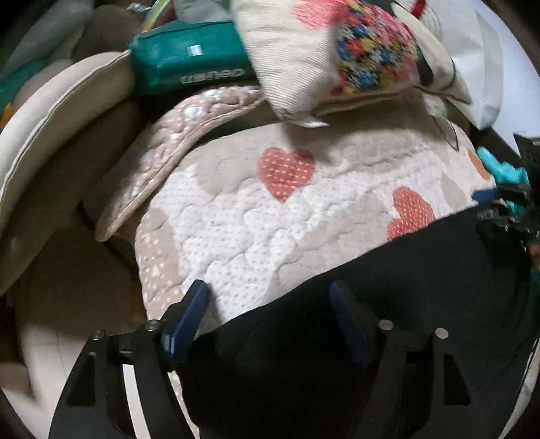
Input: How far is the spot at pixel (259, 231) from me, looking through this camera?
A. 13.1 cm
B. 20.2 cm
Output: A
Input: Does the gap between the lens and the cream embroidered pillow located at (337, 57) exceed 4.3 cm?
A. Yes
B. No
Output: A
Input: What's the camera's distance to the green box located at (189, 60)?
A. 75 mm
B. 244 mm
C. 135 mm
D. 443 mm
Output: C
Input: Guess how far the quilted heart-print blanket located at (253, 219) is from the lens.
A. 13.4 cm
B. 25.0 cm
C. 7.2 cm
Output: A
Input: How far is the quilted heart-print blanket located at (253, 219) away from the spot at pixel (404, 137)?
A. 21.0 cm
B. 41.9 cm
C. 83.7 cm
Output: A
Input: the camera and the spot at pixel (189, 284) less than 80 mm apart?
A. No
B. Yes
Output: A
